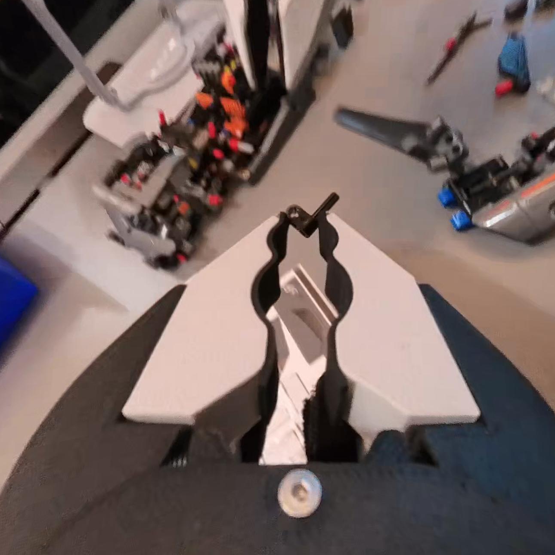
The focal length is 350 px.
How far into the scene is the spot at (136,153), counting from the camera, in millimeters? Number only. 280
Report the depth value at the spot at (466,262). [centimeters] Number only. 19
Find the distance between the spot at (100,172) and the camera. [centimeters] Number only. 39
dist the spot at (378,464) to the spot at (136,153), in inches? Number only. 11
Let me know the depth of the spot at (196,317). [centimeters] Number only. 9
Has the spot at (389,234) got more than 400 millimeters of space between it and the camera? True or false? False
